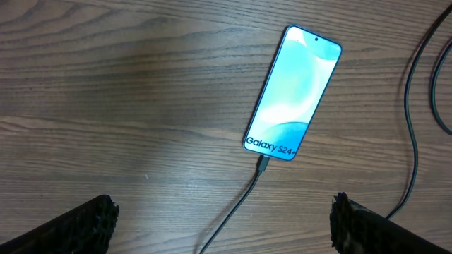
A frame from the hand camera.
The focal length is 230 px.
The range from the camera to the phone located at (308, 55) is 27.4 centimeters.
